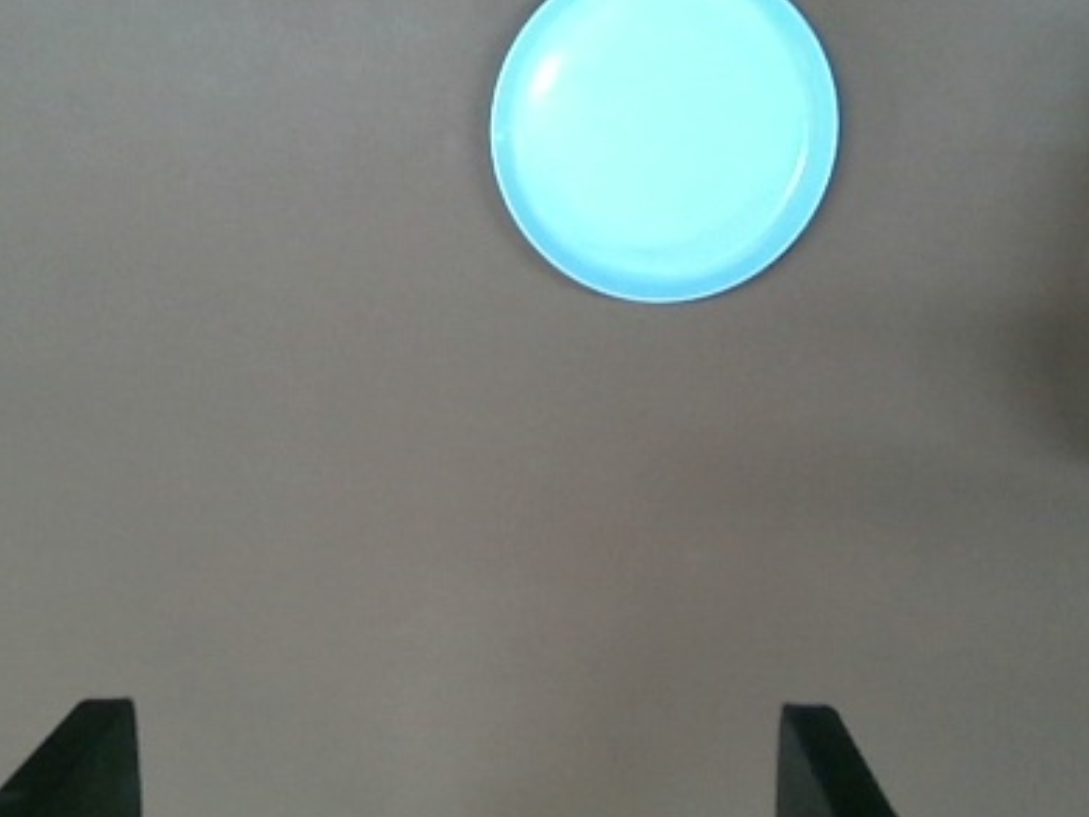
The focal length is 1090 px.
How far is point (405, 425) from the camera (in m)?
0.650
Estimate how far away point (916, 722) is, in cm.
65.5
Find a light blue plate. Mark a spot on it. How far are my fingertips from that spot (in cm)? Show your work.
Where the fingertips would meet: at (457, 766), depth ~ 16.4 cm
Light blue plate: at (663, 105), depth ~ 59.2 cm
Ahead = object depth - fingertip depth = 59.2 - 16.4 = 42.8 cm
Right of the fingertips ~ 8.6 cm
Down from the fingertips ~ -19.8 cm
Total distance = sqrt(ahead**2 + right**2 + down**2) = sqrt(42.8**2 + 8.6**2 + (-19.8)**2) = 47.9 cm
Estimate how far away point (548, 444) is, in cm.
64.4
